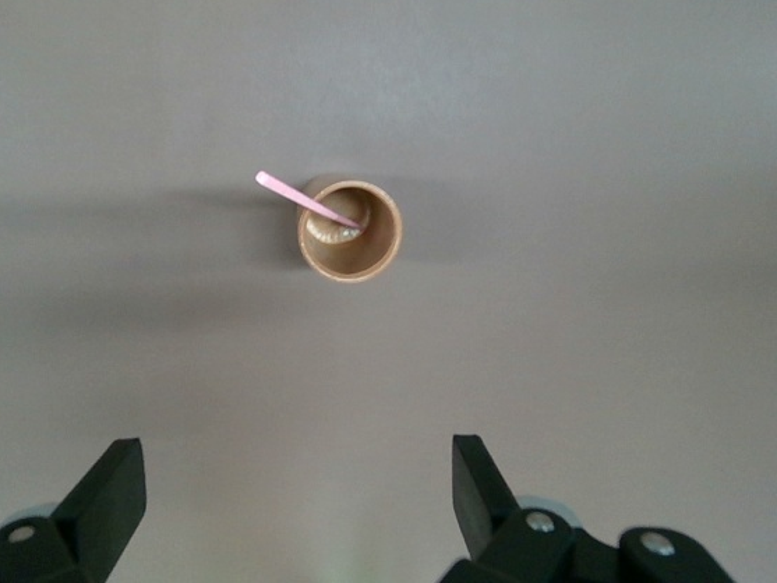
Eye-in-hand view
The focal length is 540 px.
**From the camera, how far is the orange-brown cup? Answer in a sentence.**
The distance between the lens and the orange-brown cup is 50.8 centimetres.

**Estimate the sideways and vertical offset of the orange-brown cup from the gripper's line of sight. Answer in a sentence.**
To line the gripper up with the orange-brown cup, it should move 2.5 centimetres right and 1.6 centimetres up.

